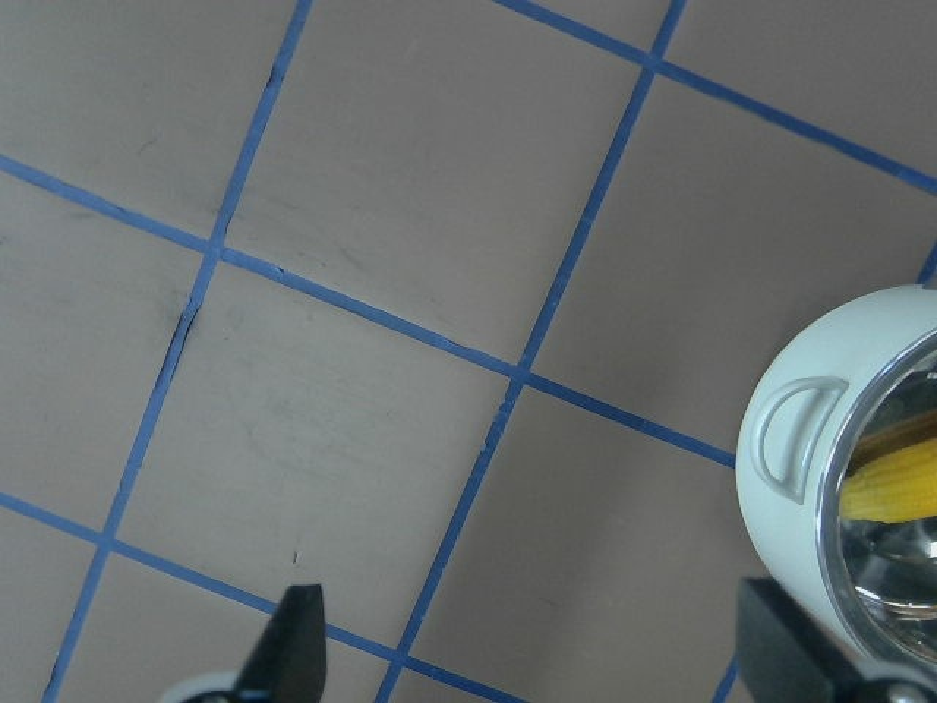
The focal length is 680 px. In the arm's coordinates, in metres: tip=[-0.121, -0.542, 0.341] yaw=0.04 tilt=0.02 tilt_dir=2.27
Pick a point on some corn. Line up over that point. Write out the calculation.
Corn: pixel (893, 489)
Going straight down, the gripper lands at: (494, 389)
Gap right in the picture: about 0.251 m
Gap up in the picture: about -0.055 m
Picture right, in the arm's axes = (cos(yaw), sin(yaw)) = (cos(0.04), sin(0.04)) = (0.999, 0.040)
Picture up, in the arm's axes = (-sin(yaw), cos(yaw)) = (-0.040, 0.999)
Move = gap right * picture right + gap up * picture up = 0.251 * (0.999, 0.040) + (-0.055) * (-0.040, 0.999) = (0.253, -0.045) m
Target = tip + move = (-0.121, -0.542) + (0.253, -0.045) = (0.132, -0.587) m
Distance to move = sqrt(0.253^2 + (-0.045)^2) = 0.257 m
Lined up to begin with (within 0.02 m)? 0.257 >= 0.02, so no
